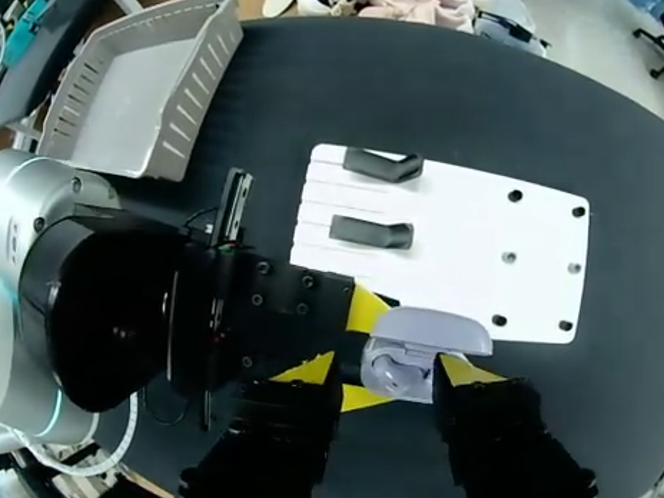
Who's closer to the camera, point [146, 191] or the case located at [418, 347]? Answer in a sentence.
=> Looking at point [146, 191] and the case located at [418, 347], what sits nearer the lens is the case located at [418, 347].
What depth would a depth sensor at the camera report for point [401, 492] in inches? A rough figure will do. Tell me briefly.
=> The depth of point [401, 492] is 10 inches.
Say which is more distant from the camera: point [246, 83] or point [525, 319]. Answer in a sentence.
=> As for point [246, 83] and point [525, 319], the farther away is point [246, 83].
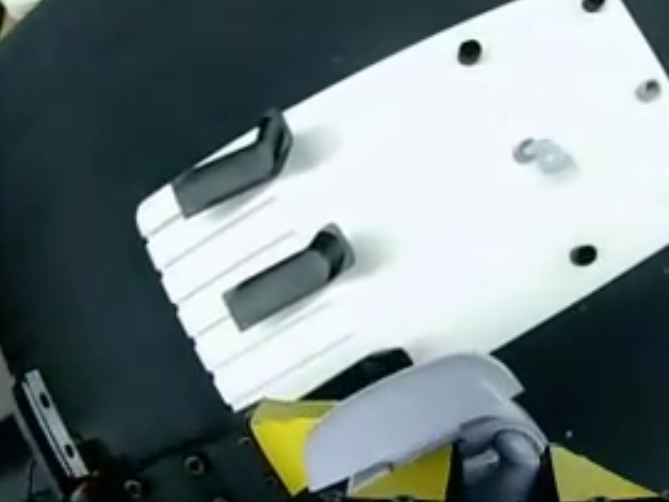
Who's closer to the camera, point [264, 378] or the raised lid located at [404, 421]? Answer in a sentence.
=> Looking at point [264, 378] and the raised lid located at [404, 421], what sits nearer the lens is the raised lid located at [404, 421].
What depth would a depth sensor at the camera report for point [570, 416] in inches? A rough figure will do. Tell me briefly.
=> The depth of point [570, 416] is 10 inches.
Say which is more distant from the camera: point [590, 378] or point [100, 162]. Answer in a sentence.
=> As for point [590, 378] and point [100, 162], the farther away is point [100, 162].
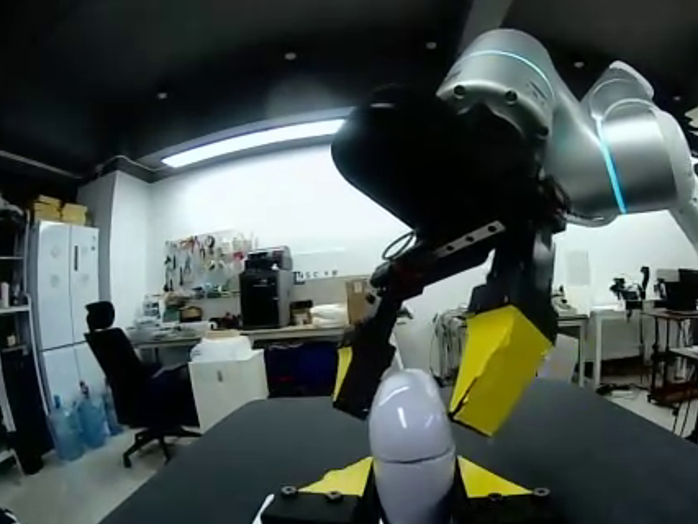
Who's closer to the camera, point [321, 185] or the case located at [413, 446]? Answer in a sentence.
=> Looking at point [321, 185] and the case located at [413, 446], what sits nearer the lens is the case located at [413, 446].
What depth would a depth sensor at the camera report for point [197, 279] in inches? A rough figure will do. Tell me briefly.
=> The depth of point [197, 279] is 132 inches.
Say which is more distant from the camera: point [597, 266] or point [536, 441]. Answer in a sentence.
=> As for point [597, 266] and point [536, 441], the farther away is point [597, 266].
